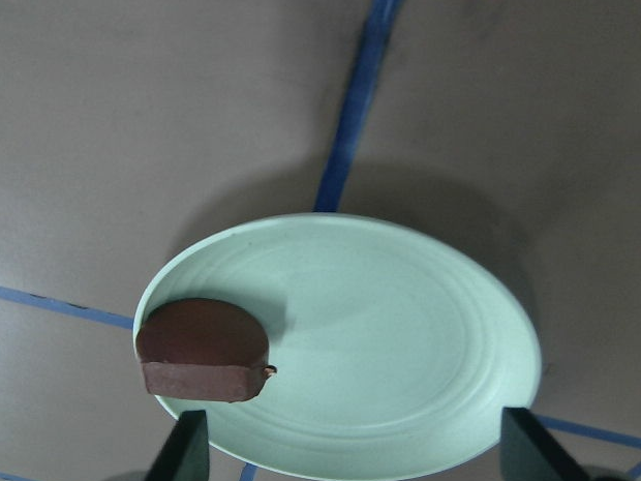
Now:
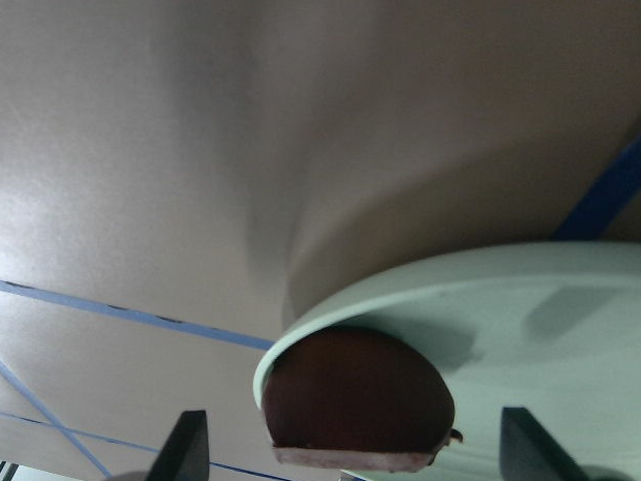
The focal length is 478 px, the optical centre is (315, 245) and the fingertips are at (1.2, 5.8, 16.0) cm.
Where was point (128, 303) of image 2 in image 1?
[46, 291]
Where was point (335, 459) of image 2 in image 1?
[186, 380]
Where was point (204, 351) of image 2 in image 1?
[102, 339]
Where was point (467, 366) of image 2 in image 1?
[288, 332]
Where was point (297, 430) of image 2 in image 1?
[158, 353]
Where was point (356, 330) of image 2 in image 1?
[205, 298]
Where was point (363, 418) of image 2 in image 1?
[204, 344]
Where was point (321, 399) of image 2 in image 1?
[176, 333]
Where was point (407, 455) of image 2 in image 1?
[235, 370]
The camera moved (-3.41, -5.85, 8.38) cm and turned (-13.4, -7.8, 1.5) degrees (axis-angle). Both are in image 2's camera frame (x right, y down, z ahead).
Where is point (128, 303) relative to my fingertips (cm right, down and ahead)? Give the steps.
In image 1: (46, 291)
Lens distortion: small
With the camera's turn undone = (46, 291) rotated by (13.4, 7.8, -1.5) degrees = (125, 185)
Disparity in y = 185 - 303 = -118 px
Pixels from centre = 185 - 245 = -60 px
Depth = (focal length · move down - pixels from centre · move ahead) / disparity = (478 · (-5.85) - (-60) · 8.38) / (-118) = (-2796.3 - (-502.8)) / (-118) = -2293.5 / (-118) = 19.4 cm
Right of the camera = (x - centre x) · depth / focal length = (128 - 315) · 19.4 / 478 = -7.6 cm
Down from the camera = (y - centre y) · depth / focal length = (303 - 245) · 19.4 / 478 = 2.4 cm
Offset = (right, down, depth) - fingertips = (-7.6, 2.4, 19.4) - (1.2, 5.8, 16.0) = (-8.8, -3.4, 3.4) cm
Between the fingers? no
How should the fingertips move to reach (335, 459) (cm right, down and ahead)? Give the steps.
In image 1: (186, 380)
Lens distortion: small
With the camera's turn undone = (186, 380) rotated by (13.4, 7.8, -1.5) degrees = (259, 265)
Disparity in y = 265 - 459 = -194 px
Pixels from centre = 265 - 245 = 20 px
Depth = (focal length · move down - pixels from centre · move ahead) / disparity = (478 · (-5.85) - 20 · 8.38) / (-194) = (-2796.3 - 167.6) / (-194) = -2963.9 / (-194) = 15.3 cm
Right of the camera = (x - centre x) · depth / focal length = (335 - 315) · 15.3 / 478 = 0.6 cm
Down from the camera = (y - centre y) · depth / focal length = (459 - 245) · 15.3 / 478 = 6.8 cm
Offset = (right, down, depth) - fingertips = (0.6, 6.8, 15.3) - (1.2, 5.8, 16.0) = (-0.6, 1.0, -0.7) cm
Between the fingers? yes
